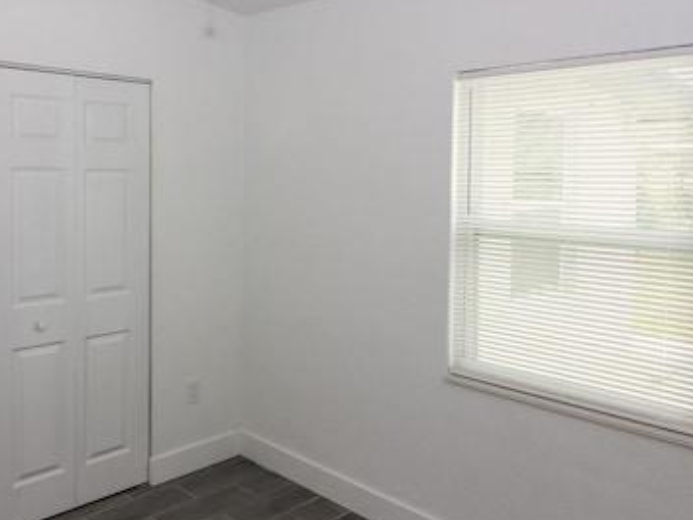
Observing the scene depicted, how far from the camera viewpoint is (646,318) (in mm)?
2549

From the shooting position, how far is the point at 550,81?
277cm

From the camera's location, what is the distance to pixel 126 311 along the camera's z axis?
3345 millimetres

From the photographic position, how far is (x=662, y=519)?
248 cm

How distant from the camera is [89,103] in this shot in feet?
10.3

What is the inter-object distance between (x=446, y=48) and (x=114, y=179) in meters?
1.58

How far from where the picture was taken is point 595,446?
8.63ft

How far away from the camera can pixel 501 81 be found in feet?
9.52

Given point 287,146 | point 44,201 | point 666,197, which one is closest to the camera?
point 666,197

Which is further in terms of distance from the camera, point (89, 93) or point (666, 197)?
point (89, 93)

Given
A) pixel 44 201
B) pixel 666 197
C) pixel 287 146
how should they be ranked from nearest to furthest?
pixel 666 197, pixel 44 201, pixel 287 146

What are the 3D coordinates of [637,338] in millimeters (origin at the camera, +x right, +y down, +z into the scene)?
(973, 274, 2563)

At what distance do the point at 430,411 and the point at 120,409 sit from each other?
149 cm

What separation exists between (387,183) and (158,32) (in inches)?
52.9

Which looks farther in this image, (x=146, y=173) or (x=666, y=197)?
(x=146, y=173)

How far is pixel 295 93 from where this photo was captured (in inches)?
142

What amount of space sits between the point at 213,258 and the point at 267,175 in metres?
0.53

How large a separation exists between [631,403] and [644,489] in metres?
0.29

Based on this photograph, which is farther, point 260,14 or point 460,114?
point 260,14

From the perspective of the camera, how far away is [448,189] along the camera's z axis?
3007mm

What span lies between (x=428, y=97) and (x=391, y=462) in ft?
5.30

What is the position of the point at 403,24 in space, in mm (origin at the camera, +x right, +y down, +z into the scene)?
(227, -1003, 3158)

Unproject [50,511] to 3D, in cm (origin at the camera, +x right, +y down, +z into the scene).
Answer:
(-137, 116, 304)
